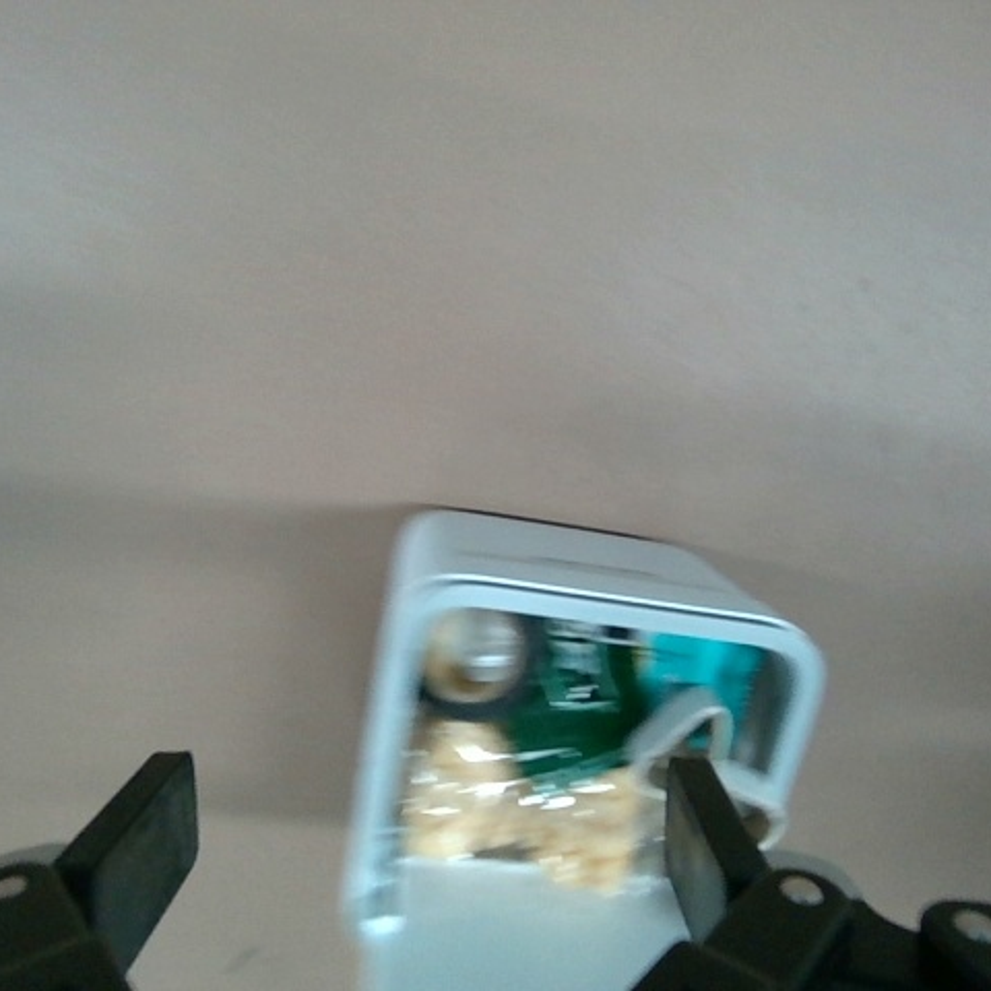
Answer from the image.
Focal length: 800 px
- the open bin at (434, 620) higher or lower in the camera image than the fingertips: higher
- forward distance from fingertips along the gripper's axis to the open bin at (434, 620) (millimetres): 99
